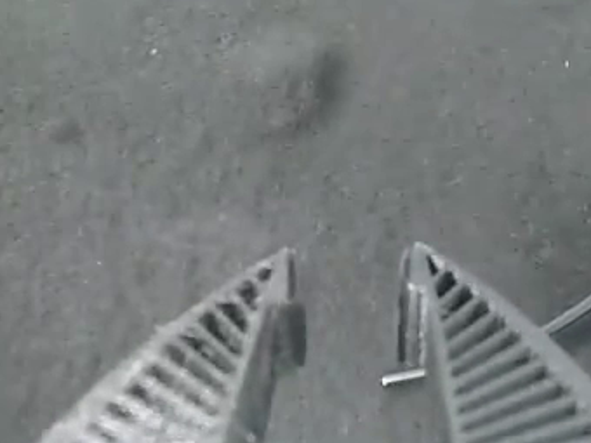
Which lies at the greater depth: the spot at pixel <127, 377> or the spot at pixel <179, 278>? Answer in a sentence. Out of the spot at pixel <127, 377> and the spot at pixel <179, 278>, the one further from the camera is the spot at pixel <179, 278>.
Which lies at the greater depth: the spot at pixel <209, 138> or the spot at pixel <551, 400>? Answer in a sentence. Out of the spot at pixel <209, 138> and the spot at pixel <551, 400>, the one further from the camera is the spot at pixel <209, 138>.
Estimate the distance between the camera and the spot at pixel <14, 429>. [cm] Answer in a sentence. The distance from the camera to the spot at pixel <14, 429> comes out to 21.5 centimeters.
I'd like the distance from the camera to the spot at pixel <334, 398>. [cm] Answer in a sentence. The distance between the lens and the spot at pixel <334, 398> is 19.3 centimeters.
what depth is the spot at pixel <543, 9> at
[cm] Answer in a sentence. The picture puts the spot at pixel <543, 9> at a depth of 21.4 centimeters.
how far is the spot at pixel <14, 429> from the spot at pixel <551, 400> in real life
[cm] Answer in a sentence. The estimated distance from the spot at pixel <14, 429> to the spot at pixel <551, 400> is 16.0 centimeters.
